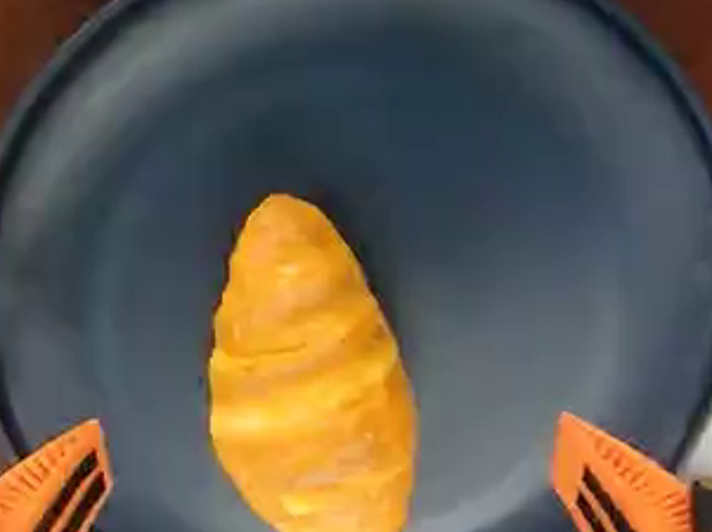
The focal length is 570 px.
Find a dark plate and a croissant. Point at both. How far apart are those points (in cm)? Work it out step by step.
Dark plate: at (545, 209), depth ~ 18.4 cm
Croissant: at (313, 386), depth ~ 16.2 cm
Gap across the image ~ 9.3 cm
Depth gap = 18.4 - 16.2 = 2.2 cm
Total distance = sqrt(gap across the image**2 + depth gap**2) = sqrt(9.3**2 + 2.2**2) = 9.6 cm
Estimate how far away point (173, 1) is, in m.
0.153
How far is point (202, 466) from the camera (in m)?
0.217
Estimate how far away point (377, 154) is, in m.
0.177
